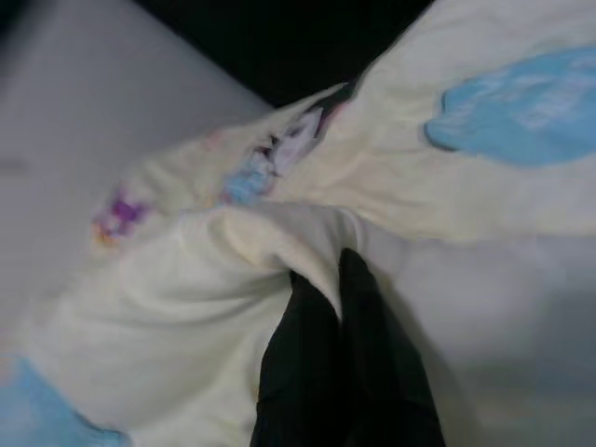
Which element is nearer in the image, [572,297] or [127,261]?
[572,297]

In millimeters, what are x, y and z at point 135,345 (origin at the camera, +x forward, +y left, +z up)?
(117, 51, -38)

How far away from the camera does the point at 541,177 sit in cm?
13.4

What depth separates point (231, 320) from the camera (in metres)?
0.111

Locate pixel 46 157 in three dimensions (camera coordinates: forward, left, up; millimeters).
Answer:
(772, 519, 133)

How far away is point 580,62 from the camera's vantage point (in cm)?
15.3

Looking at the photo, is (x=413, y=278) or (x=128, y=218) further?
(x=128, y=218)

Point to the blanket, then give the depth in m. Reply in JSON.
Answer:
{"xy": [234, 280], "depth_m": 0.102}

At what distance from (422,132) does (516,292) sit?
111 mm

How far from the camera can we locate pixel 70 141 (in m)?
0.792

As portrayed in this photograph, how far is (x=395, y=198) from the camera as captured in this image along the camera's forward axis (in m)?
0.175

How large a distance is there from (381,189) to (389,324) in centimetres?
12.2

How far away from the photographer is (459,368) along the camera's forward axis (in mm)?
90

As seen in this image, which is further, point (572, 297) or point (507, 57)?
point (507, 57)

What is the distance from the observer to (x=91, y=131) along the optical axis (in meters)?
0.811

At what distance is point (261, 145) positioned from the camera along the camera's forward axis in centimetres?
47.4

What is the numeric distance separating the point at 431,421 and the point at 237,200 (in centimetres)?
37.2

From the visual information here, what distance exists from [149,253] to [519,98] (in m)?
0.161
